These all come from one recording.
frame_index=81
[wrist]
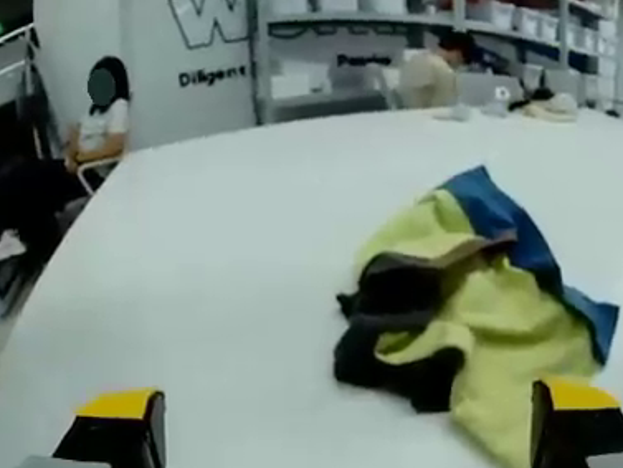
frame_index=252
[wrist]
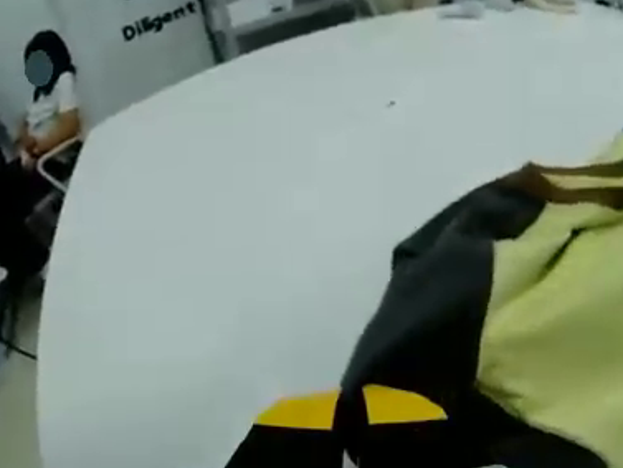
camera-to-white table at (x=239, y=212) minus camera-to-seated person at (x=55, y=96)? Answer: -0.921 metres
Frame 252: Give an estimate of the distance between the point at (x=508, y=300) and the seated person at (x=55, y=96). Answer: 1.845 metres
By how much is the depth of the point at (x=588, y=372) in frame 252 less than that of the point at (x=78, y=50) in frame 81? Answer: 1.603 metres
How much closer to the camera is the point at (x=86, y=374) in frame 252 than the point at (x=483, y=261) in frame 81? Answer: 0.075 metres
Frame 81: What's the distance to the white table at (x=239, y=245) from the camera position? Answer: 0.433 metres
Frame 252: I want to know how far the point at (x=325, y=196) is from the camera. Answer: 0.312 metres
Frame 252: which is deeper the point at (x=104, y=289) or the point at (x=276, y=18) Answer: The point at (x=276, y=18)
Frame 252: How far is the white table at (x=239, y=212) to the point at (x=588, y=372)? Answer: 0.299 metres
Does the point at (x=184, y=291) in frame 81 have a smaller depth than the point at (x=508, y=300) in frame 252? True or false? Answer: False
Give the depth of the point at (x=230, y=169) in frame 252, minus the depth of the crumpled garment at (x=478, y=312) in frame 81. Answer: 0.124 metres
